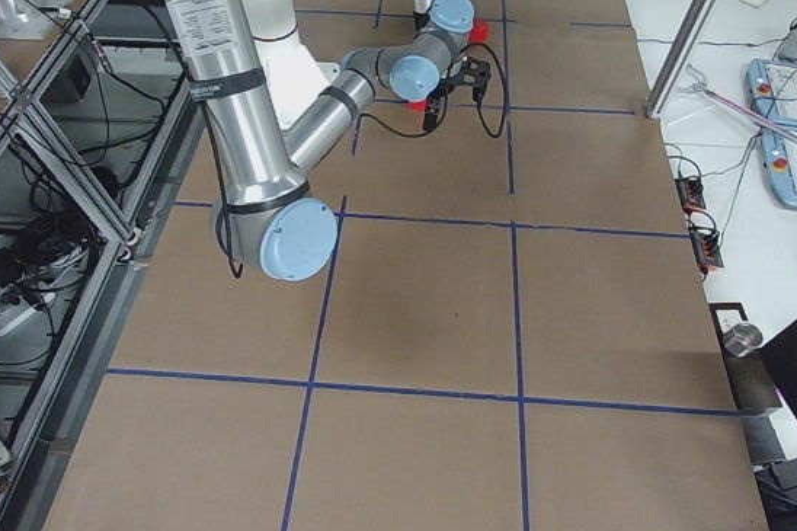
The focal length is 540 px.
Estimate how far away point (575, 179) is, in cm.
131.9
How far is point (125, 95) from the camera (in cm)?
258.1
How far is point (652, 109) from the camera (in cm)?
142.3
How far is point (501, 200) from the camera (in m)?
1.28
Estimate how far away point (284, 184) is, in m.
0.70
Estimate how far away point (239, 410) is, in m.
1.00
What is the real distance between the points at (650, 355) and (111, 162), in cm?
222.6
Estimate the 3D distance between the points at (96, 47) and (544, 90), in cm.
151.7
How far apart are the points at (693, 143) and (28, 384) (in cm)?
222.3
